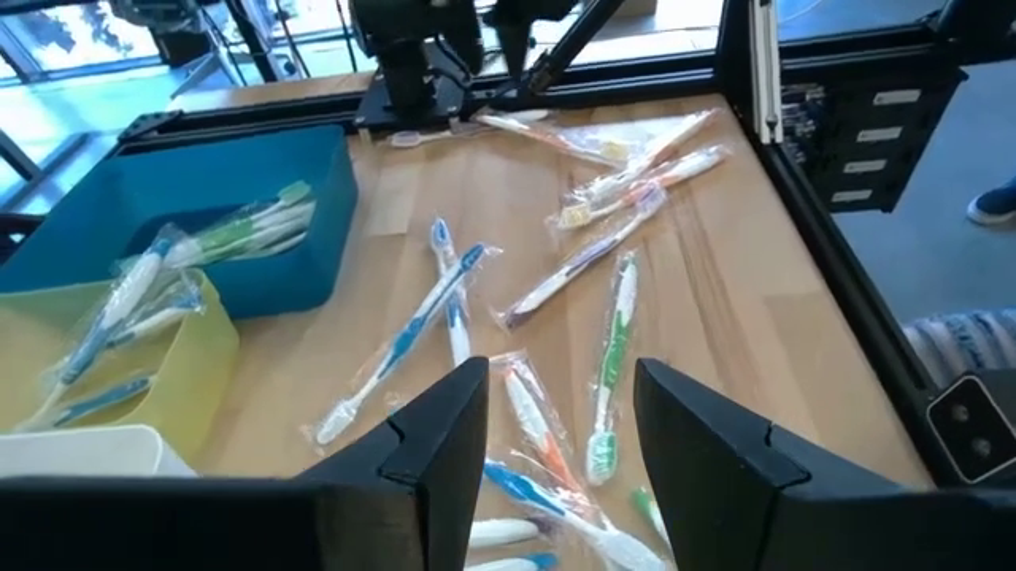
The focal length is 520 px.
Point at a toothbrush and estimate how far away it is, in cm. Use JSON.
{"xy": [340, 417], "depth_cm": 33.8}
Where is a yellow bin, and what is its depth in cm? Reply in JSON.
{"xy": [188, 356], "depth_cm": 33.3}
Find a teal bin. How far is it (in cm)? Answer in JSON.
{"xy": [181, 184], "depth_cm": 52.5}
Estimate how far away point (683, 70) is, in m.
0.587
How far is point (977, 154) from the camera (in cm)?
168.7
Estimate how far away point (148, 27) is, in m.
2.490
